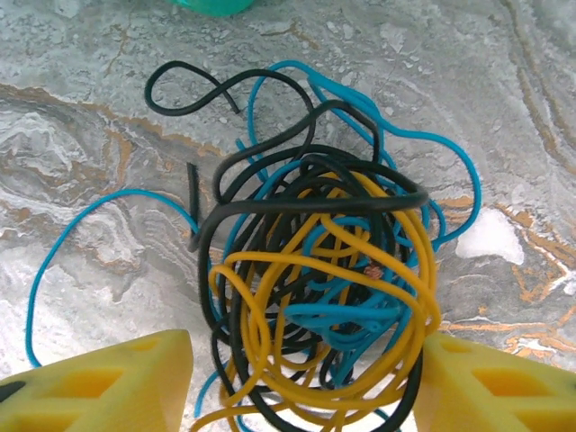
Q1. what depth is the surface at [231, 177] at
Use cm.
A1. 12.7 cm.

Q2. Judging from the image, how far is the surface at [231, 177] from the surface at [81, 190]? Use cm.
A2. That's roughly 6.0 cm.

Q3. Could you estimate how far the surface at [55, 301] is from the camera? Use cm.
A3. Close to 13.5 cm.

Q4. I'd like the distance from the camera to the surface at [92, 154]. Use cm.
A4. The depth is 13.4 cm.

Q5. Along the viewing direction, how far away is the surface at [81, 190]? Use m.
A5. Looks like 0.135 m.

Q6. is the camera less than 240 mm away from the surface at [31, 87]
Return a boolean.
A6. True

